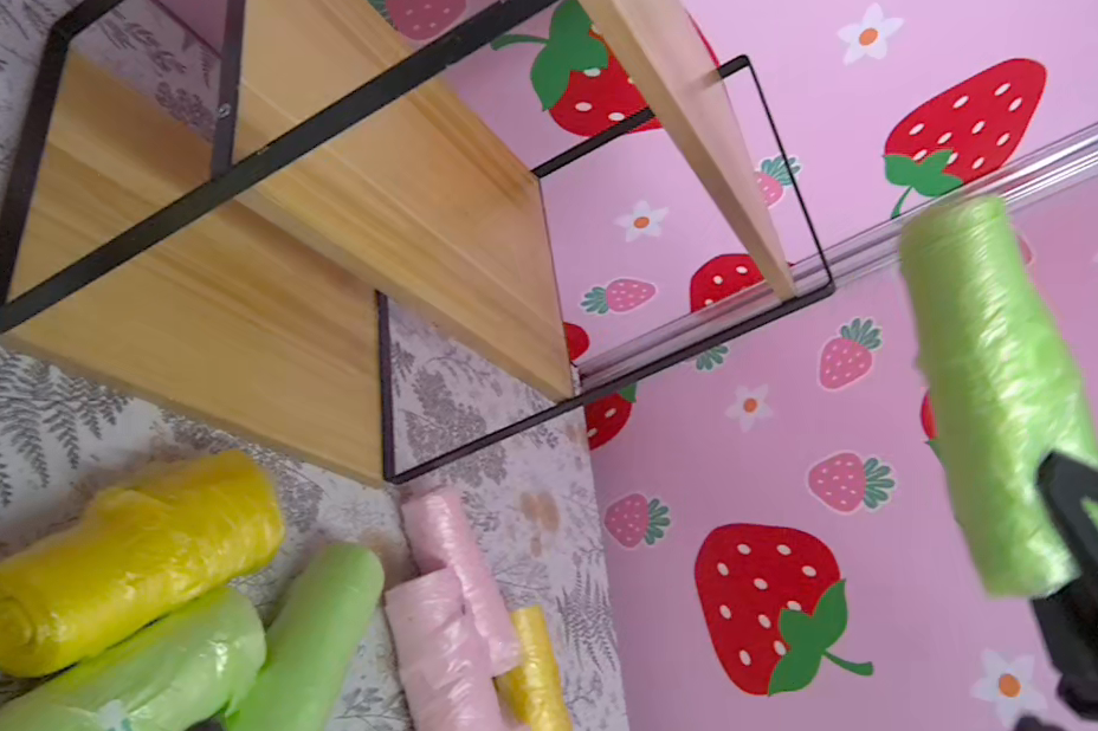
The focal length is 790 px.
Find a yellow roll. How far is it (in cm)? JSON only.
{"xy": [187, 526], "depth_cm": 39.9}
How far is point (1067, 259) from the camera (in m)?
0.854
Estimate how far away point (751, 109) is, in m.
0.788
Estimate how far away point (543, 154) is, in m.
0.797
